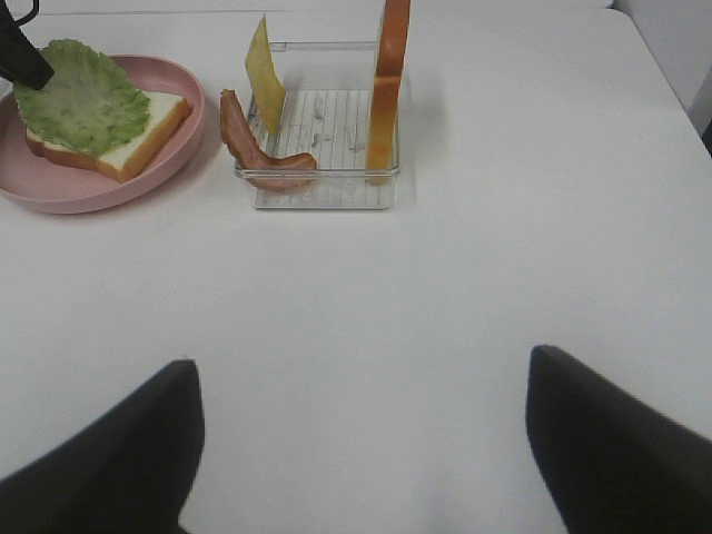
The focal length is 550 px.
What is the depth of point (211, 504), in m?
0.33
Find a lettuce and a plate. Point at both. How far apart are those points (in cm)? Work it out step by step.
Lettuce: at (90, 110), depth ≈ 50.3 cm
Plate: at (42, 186), depth ≈ 49.6 cm
Offset across the image ≈ 7.9 cm
Depth offset = 50.3 − 49.6 = 0.7 cm
Total distance = √(offset across the image² + depth offset²) = √(7.9² + 0.7²) = 7.9 cm
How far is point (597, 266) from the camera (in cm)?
43.2
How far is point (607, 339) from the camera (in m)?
0.39
